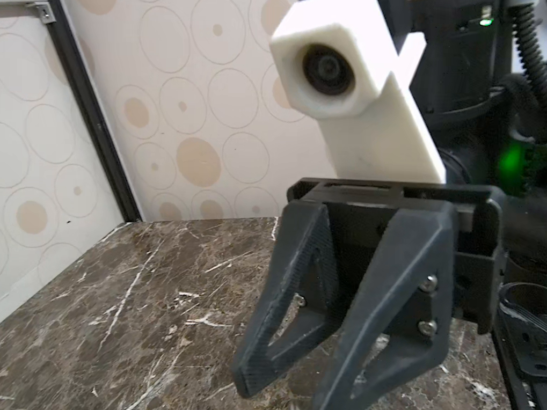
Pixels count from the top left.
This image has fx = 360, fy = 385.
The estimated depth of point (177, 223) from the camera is 30.8 in.
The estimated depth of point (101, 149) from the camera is 32.8 in.
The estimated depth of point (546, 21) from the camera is 9.4 in.
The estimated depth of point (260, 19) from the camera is 25.8 in.
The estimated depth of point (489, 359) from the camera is 13.6 in.
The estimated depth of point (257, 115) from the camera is 28.6 in.
